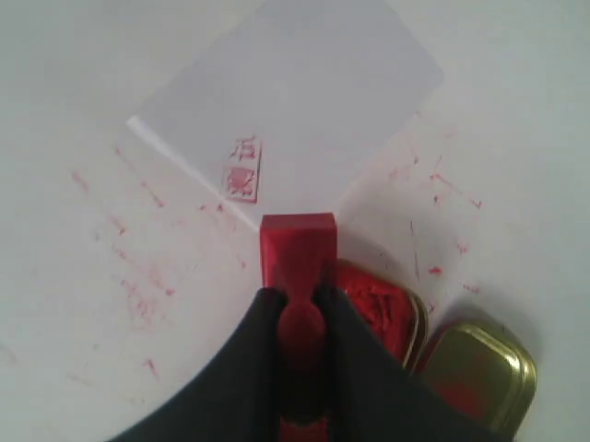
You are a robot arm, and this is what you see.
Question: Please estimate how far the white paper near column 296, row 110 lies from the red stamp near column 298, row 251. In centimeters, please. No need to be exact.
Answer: approximately 16 cm

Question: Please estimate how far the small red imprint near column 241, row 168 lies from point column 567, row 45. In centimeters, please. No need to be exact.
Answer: approximately 25 cm

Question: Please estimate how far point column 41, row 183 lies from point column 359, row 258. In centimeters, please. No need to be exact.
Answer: approximately 17 cm

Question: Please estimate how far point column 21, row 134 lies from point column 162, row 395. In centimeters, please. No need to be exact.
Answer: approximately 15 cm

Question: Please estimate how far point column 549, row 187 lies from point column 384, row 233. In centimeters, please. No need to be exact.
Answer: approximately 13 cm

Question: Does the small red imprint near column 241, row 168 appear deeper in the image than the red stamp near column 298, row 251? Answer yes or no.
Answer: yes

